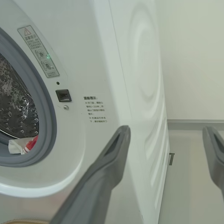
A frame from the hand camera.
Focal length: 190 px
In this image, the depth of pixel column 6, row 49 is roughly 0.34 m.
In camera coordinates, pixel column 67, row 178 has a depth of 0.44 m.
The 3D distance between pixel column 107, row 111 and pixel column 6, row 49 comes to 0.18 m.
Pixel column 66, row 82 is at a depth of 0.33 m.
